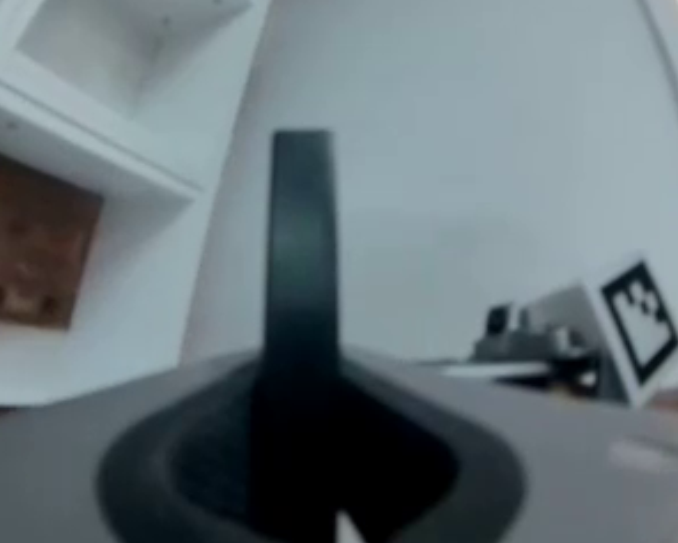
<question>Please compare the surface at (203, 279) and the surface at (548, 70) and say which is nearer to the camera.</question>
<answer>the surface at (548, 70)</answer>
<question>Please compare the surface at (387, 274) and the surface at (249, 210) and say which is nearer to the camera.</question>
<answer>the surface at (387, 274)</answer>
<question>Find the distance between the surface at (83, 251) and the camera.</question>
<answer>54.8 centimeters</answer>
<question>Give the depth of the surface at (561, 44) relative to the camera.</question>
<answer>57.5 centimeters</answer>
